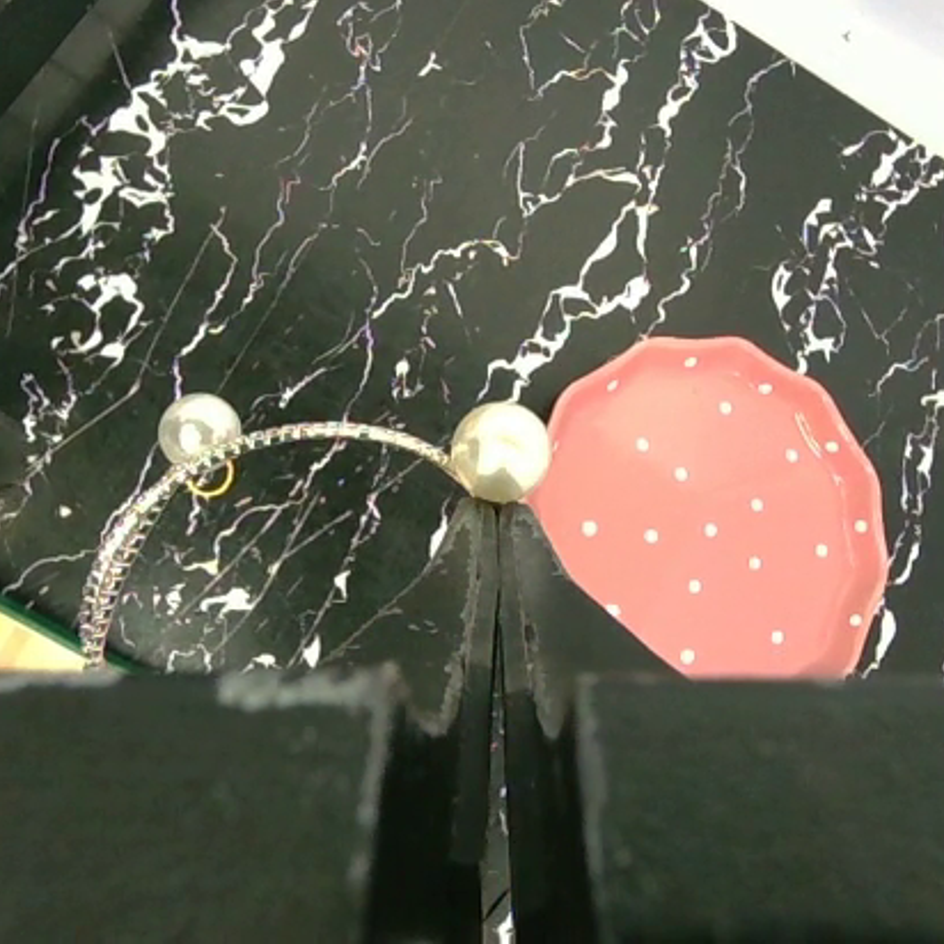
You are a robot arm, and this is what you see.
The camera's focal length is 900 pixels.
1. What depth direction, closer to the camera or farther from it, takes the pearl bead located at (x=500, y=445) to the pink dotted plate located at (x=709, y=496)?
Farther.
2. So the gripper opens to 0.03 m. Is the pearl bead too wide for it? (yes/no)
No.
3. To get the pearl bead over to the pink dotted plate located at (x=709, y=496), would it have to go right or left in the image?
Right.
